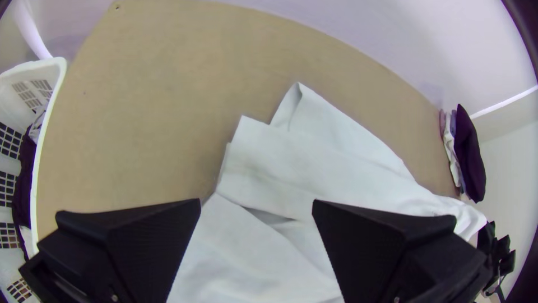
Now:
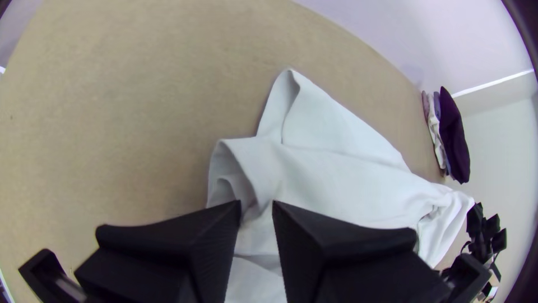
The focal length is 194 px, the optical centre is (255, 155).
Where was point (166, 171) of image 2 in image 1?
[202, 143]
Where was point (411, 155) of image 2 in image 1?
[421, 169]
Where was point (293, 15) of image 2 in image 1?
[311, 38]
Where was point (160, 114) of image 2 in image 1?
[202, 105]
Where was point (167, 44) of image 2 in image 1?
[210, 57]
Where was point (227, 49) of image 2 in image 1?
[254, 64]
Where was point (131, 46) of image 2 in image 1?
[184, 56]
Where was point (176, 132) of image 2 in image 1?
[212, 118]
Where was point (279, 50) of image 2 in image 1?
[295, 67]
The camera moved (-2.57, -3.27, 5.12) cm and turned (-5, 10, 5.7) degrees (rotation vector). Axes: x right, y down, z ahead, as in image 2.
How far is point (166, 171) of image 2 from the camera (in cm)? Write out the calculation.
Same point in image 1: (202, 143)
Lens distortion: too large to triangulate
Estimated depth ≈ 12.5 cm
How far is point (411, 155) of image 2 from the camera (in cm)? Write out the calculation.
Same point in image 1: (421, 169)
Lens distortion: too large to triangulate
Estimated depth ≈ 31.6 cm
